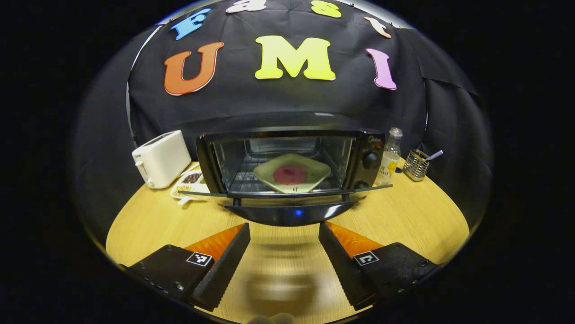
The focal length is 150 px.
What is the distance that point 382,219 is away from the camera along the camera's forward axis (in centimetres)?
23.5

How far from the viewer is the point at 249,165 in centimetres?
36.0

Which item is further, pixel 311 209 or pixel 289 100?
pixel 289 100

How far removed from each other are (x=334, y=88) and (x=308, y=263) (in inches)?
24.51

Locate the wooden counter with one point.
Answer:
(404, 220)

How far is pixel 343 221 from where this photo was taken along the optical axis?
0.25m

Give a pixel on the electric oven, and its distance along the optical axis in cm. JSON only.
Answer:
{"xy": [287, 162], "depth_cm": 34.1}

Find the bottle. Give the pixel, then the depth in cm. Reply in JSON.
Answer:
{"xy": [390, 155], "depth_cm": 28.7}

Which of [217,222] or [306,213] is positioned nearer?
[306,213]

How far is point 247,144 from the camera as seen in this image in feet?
1.35

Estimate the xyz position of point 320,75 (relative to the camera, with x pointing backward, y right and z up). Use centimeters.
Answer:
(-44.7, 13.2, 39.9)

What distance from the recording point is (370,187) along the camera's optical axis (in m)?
0.24

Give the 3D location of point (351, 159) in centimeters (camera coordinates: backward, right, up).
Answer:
(-21.7, 10.6, 1.2)

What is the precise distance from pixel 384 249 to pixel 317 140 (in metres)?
0.38

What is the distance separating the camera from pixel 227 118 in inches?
19.10

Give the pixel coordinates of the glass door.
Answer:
(287, 194)

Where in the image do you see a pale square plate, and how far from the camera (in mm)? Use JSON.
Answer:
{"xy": [270, 173], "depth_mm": 306}

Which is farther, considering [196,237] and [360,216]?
[360,216]

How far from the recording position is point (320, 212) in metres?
0.14

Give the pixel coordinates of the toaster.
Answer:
(161, 157)

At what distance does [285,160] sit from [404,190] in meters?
0.36

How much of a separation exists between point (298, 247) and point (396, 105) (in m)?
0.80

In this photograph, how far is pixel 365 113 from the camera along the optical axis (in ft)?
1.73
